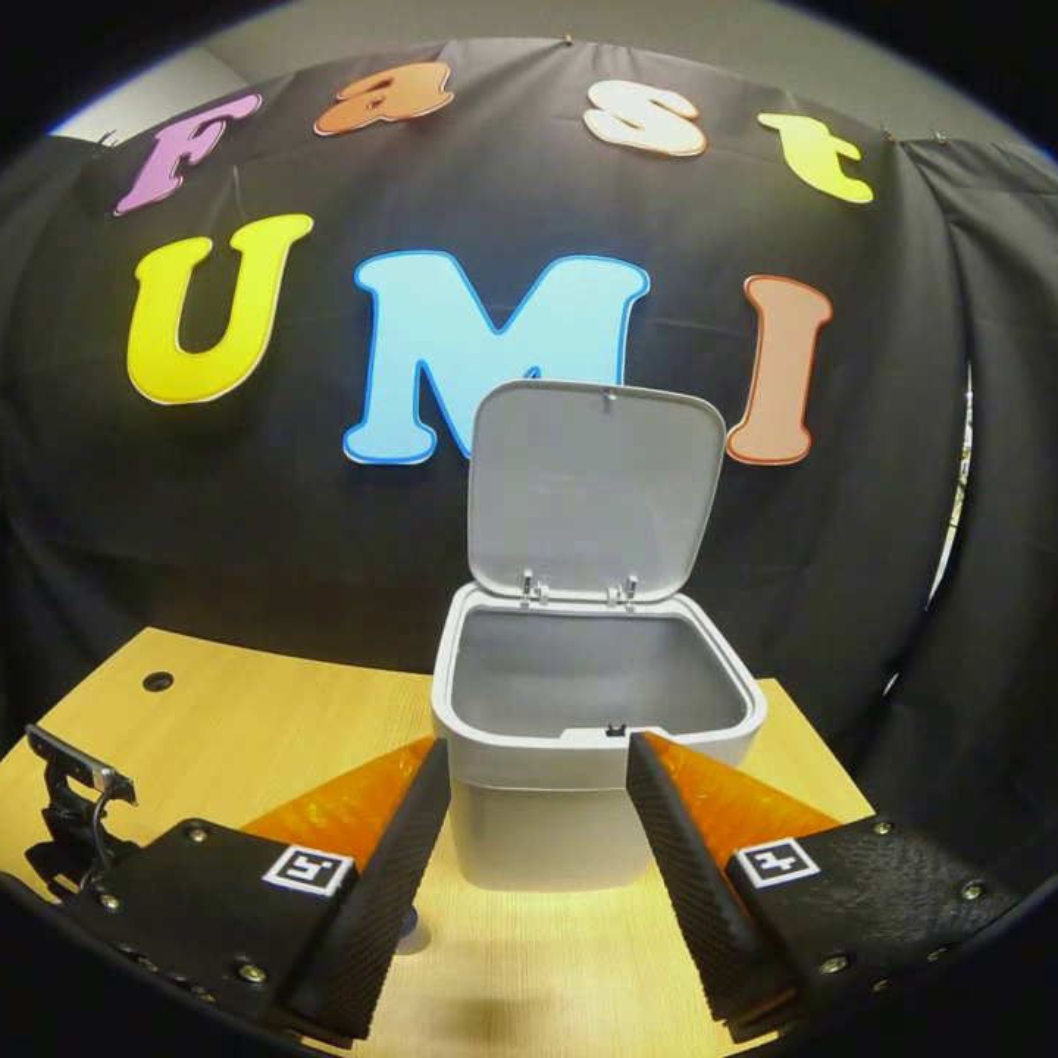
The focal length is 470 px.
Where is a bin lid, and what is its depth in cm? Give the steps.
Pixel: (595, 457)
Edges: (471, 482), (711, 500)
Span in pixels = √((711 - 471)² + (500 - 482)²) = 241 px
Actual span ≈ 18.6 cm
Distance = focal length × actual span / span in pixels = 470 × 18.6 / 241 = 36.3 cm
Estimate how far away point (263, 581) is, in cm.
59.3
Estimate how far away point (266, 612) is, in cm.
61.3
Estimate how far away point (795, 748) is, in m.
0.52
